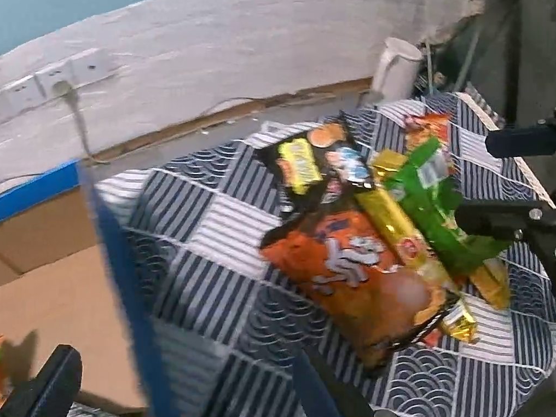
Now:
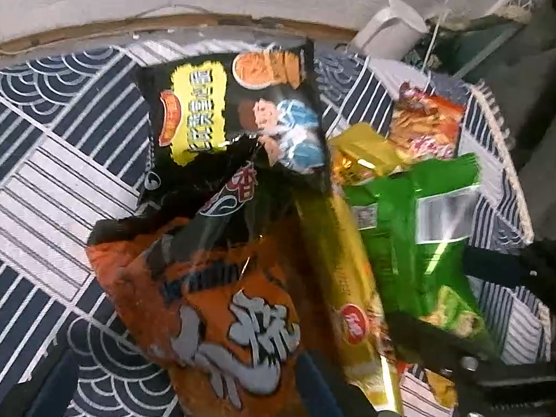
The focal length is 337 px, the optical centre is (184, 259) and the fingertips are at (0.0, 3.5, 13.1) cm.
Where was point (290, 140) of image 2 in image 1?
[349, 167]
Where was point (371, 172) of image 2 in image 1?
[395, 172]
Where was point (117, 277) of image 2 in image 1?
[283, 256]
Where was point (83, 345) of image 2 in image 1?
[271, 300]
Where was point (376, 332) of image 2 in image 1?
[424, 249]
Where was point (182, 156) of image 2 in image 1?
[300, 189]
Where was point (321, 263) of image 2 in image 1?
[382, 224]
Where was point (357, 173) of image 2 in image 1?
[387, 175]
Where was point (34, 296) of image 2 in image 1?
[239, 279]
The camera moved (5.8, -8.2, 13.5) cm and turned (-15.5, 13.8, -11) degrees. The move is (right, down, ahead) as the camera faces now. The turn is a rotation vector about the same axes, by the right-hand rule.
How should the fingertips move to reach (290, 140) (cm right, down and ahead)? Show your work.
In image 1: (349, 167)
Lens distortion: too large to triangulate
Depth by eye ≈ 14.6 cm
Right of the camera ≈ 5.0 cm
Down from the camera ≈ -5.6 cm
Offset = (right, down, depth) − fingertips = (5.0, -5.6, 14.6) − (0.0, 3.5, 13.1) = (5.0, -9.1, 1.5) cm
Between the fingers? no
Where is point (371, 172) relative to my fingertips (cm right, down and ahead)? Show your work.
In image 1: (395, 172)
Lens distortion: large, but it mostly cancels out here
Without the rotation = (395, 172) rotated by (15.5, -13.8, 11) degrees = (329, 118)
Disparity in y = 118 − 172 = -54 px
Pixels from centre = 118 − 259 = -141 px
Depth = (focal length × move down − pixels from centre × move ahead) ÷ disparity = (337 × (-8.2) − (-141) × 13.5) ÷ (-54) = (-2763.4 − (-1903.5)) ÷ (-54) = -859.9 ÷ (-54) = 15.9 cm
Right of the camera ≈ 10.2 cm
Down from the camera ≈ -4.8 cm
Offset = (right, down, depth) − fingertips = (10.2, -4.8, 15.9) − (0.0, 3.5, 13.1) = (10.2, -8.3, 2.8) cm
Between the fingers? no
